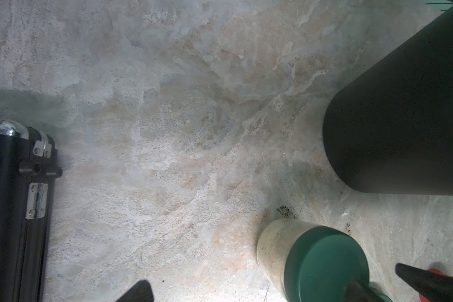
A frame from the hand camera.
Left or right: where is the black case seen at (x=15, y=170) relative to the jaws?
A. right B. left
B
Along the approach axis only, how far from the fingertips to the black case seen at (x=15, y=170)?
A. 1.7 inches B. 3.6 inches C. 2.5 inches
B
